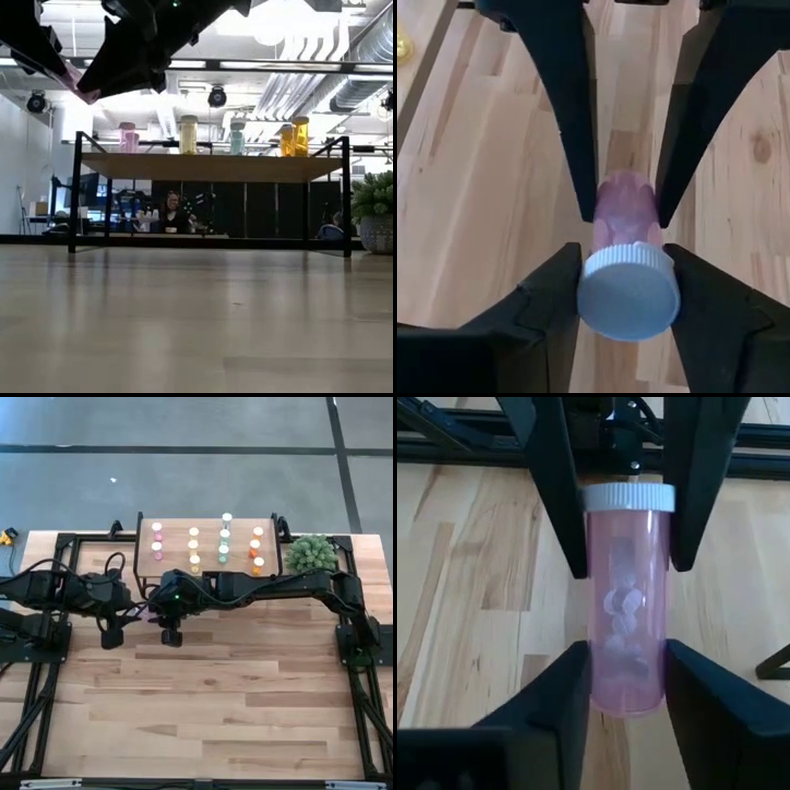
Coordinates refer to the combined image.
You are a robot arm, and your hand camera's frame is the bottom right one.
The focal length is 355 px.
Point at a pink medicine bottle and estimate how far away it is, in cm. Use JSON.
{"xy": [625, 615], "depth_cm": 10.2}
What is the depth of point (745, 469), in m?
0.397
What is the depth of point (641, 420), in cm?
38.8
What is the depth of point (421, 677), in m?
0.282
